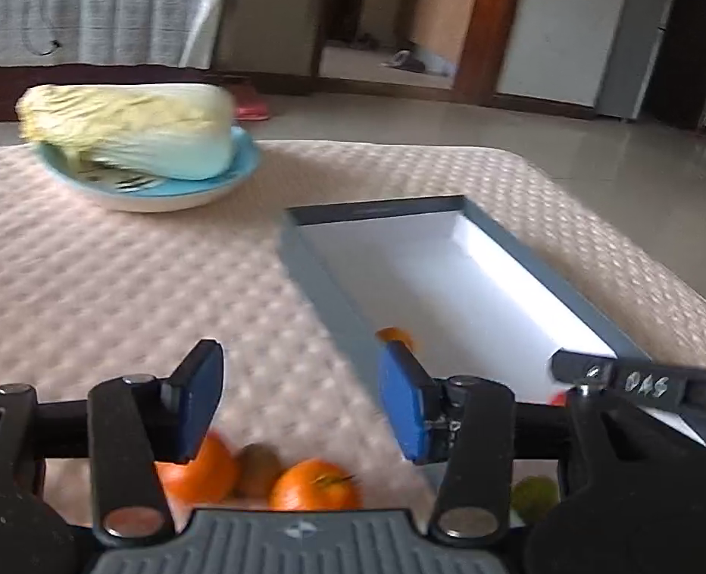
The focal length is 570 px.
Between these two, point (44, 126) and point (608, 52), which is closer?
point (44, 126)

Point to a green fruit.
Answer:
[532, 494]

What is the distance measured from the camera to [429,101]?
2682 millimetres

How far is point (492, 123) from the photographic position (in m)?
2.607

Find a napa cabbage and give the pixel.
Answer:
(130, 130)

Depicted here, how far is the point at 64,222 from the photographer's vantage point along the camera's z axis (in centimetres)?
40.1

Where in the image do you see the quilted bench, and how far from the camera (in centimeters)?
[1, 277], 33.3 centimeters

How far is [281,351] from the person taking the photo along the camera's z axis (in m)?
0.347

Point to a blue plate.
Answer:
(153, 194)

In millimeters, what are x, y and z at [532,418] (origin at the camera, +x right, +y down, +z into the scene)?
(33, 25, 99)

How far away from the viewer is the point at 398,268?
0.443 meters

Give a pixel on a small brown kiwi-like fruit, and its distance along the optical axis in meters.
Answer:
(259, 471), 0.251 meters

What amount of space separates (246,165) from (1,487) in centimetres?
44.6

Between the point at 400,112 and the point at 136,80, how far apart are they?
1230 millimetres

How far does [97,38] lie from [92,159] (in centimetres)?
132.7

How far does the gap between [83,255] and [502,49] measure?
2662 mm

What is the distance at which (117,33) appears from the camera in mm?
1489

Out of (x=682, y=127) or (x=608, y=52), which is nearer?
(x=608, y=52)

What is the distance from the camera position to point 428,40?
3.206 meters

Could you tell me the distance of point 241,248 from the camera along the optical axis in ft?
1.401

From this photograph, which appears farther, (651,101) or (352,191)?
(651,101)

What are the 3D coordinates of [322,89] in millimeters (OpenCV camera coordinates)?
(-130, -879, 2425)
